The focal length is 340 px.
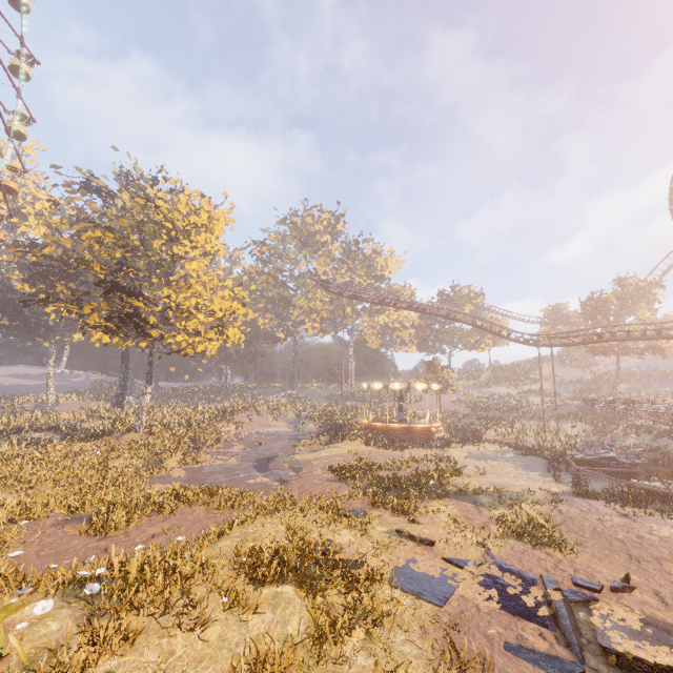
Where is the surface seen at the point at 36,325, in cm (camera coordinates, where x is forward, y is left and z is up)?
(4697, 4190, 154)

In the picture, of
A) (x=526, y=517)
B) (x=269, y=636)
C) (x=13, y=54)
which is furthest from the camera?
(x=13, y=54)

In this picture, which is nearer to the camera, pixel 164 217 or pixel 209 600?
pixel 209 600

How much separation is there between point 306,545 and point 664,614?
805 centimetres

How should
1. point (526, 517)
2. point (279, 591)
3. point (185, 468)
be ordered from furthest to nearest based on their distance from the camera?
point (185, 468)
point (526, 517)
point (279, 591)

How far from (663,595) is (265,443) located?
26706 millimetres

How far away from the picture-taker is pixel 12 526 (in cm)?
1029

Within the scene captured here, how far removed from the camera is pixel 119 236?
23156 mm

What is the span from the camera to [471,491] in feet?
47.5

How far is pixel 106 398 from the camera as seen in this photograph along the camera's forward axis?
60375 millimetres

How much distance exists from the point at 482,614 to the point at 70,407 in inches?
2528

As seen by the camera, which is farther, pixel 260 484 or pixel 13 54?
pixel 13 54

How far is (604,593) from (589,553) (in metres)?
2.28

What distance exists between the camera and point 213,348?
100 ft

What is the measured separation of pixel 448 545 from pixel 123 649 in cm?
809

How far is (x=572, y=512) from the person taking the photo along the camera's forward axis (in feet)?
40.8

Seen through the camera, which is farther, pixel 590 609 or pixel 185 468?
pixel 185 468

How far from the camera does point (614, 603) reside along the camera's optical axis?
7523 millimetres

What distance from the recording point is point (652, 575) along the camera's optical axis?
28.5 feet

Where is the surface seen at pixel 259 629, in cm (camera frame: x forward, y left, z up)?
(643, 148, -560)

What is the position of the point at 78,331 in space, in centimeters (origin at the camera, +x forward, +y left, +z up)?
(5259, 4035, 74)

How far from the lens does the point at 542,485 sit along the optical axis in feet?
54.3

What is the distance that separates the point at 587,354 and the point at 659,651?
79.7m
